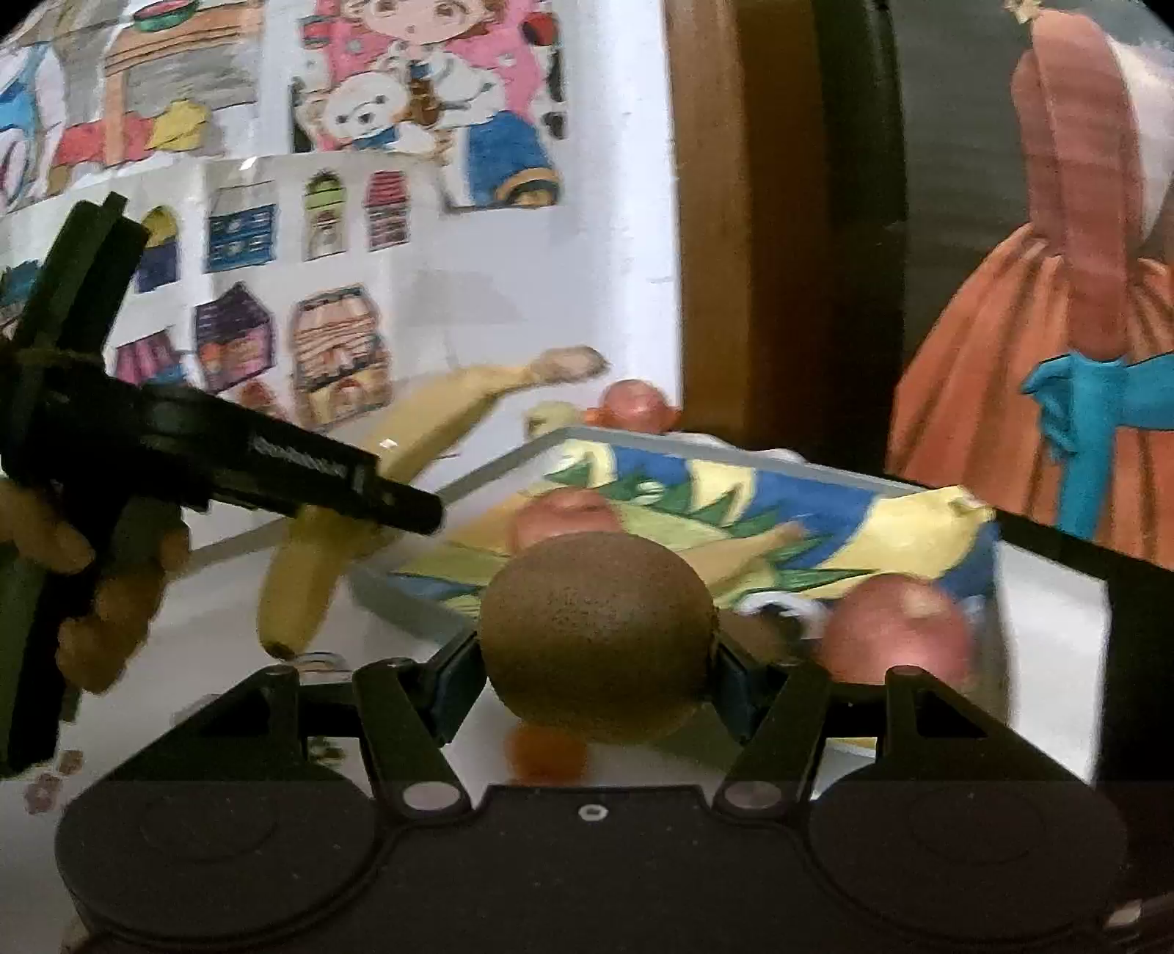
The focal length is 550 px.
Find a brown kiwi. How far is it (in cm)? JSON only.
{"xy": [596, 627], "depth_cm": 10.8}
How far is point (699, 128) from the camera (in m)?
0.42
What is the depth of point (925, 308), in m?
0.52
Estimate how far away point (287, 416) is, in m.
0.34
